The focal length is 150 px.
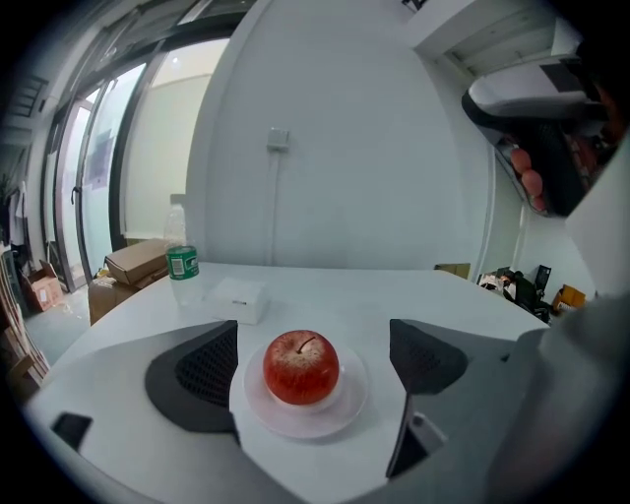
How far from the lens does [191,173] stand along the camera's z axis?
0.448m

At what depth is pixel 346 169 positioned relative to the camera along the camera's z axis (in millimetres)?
601

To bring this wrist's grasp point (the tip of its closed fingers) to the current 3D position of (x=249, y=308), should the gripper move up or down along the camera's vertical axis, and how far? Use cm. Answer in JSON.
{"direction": "down", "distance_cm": 4.8}

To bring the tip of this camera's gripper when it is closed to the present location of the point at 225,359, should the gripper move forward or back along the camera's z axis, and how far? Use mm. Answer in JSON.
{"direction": "back", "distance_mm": 51}

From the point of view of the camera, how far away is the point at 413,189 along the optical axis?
69.5 cm

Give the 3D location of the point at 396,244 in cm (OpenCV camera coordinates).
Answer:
(42.3, -3.1, 73.9)

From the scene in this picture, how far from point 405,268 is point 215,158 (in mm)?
1085

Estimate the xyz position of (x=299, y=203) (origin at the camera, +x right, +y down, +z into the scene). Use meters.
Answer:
(-0.072, -0.196, 0.598)

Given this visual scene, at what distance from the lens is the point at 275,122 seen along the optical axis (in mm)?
490

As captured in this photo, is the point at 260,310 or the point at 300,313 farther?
the point at 300,313

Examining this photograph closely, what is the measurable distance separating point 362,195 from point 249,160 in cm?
50.8

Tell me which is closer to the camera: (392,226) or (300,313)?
(300,313)

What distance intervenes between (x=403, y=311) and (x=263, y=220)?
0.574 m

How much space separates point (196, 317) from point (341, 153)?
740 mm

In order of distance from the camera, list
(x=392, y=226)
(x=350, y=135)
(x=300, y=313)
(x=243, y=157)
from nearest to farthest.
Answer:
(x=300, y=313), (x=243, y=157), (x=350, y=135), (x=392, y=226)

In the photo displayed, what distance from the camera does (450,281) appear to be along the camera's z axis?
0.513 m

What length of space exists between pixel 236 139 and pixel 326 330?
2.373ft

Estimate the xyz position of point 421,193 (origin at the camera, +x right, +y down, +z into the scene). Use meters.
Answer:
(0.595, -0.324, 0.713)

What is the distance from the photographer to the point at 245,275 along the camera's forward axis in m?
0.457

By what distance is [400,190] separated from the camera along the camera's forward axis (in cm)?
67.8

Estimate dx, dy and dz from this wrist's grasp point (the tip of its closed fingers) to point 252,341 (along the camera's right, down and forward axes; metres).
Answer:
(-0.113, 0.095, 0.099)

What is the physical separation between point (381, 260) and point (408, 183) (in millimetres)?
437

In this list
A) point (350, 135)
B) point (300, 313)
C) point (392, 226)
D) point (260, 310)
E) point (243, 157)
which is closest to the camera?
point (260, 310)

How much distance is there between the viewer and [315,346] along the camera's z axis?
13.1cm

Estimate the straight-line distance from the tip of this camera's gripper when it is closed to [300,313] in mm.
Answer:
209

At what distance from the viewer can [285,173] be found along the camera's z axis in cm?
55.7
